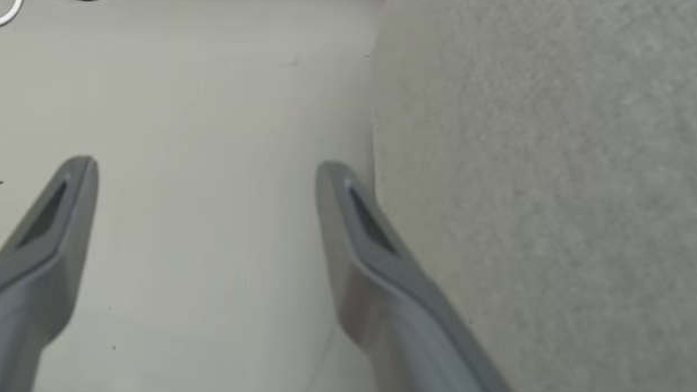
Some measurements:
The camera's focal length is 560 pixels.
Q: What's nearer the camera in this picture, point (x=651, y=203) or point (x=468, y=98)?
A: point (x=651, y=203)
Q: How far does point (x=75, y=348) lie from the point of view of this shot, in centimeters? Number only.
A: 36
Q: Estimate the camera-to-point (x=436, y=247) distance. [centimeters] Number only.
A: 23
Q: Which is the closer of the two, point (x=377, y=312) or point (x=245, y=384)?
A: point (x=377, y=312)
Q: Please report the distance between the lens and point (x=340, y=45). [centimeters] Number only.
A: 59
